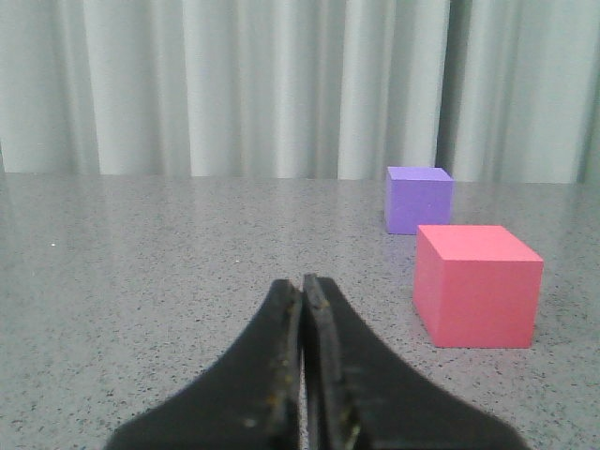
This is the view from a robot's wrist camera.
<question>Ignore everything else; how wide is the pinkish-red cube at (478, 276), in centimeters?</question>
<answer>Just about 8.1 cm.</answer>
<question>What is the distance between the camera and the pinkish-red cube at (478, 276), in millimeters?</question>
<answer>Roughly 278 mm from the viewpoint.</answer>
